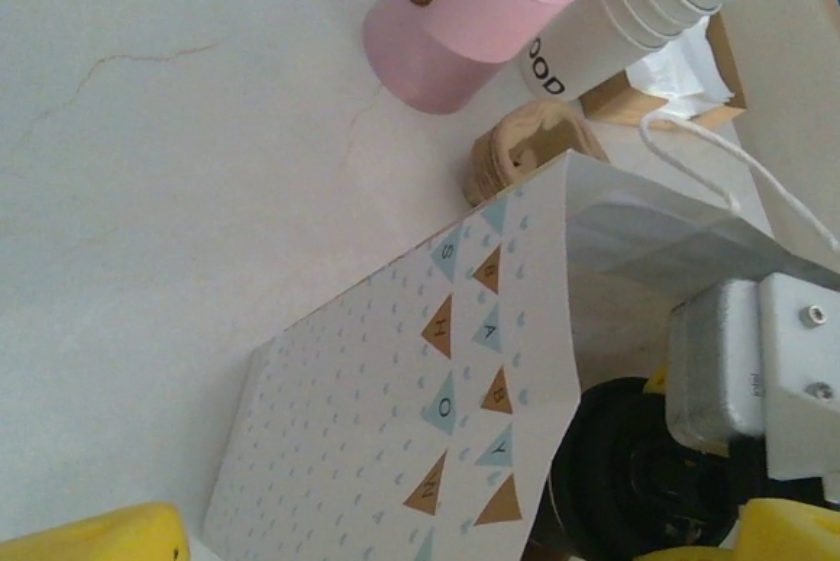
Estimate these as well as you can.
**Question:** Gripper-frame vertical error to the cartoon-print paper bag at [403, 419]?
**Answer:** Down by 2.1 centimeters

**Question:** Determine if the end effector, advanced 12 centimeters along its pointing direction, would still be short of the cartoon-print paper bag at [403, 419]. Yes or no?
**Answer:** No

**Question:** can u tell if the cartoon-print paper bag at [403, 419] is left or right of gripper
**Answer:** left

